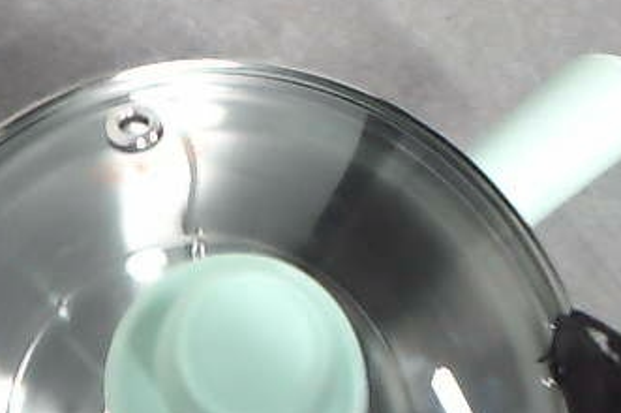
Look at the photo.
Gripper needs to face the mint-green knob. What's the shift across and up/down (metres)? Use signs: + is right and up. [-0.005, -0.016]
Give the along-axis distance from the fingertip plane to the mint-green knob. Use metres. 0.011
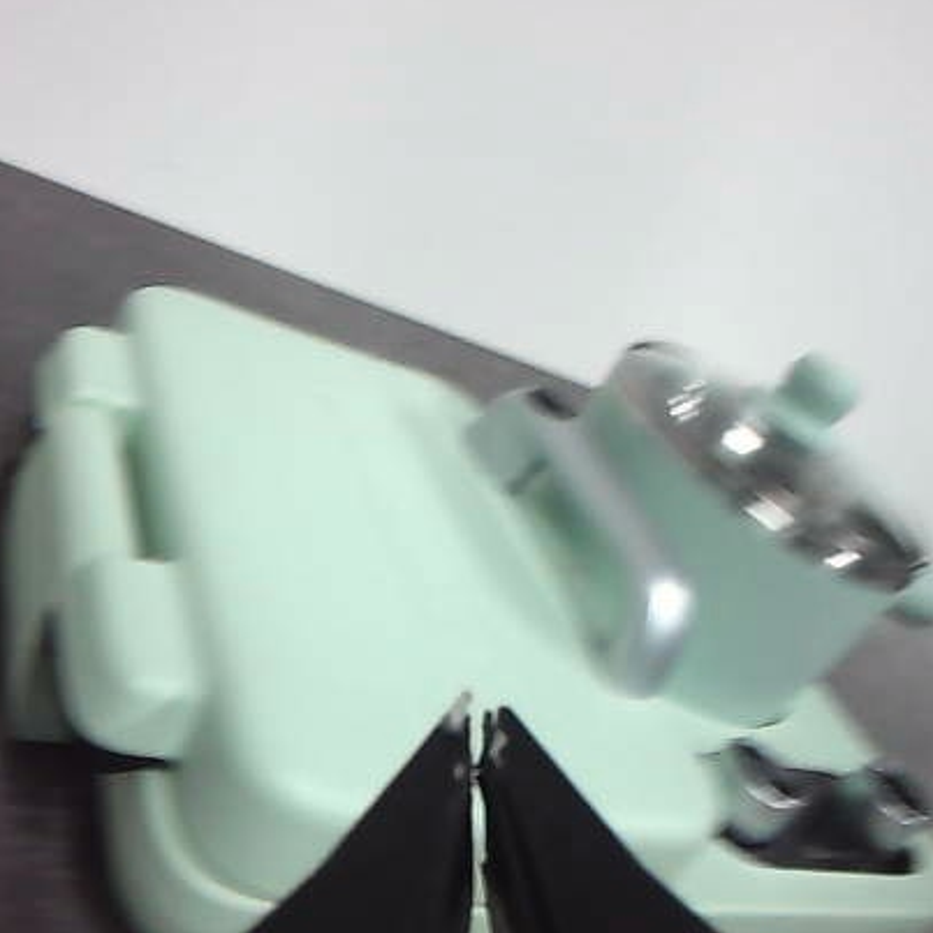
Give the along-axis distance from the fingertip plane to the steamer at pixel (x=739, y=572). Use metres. 0.258
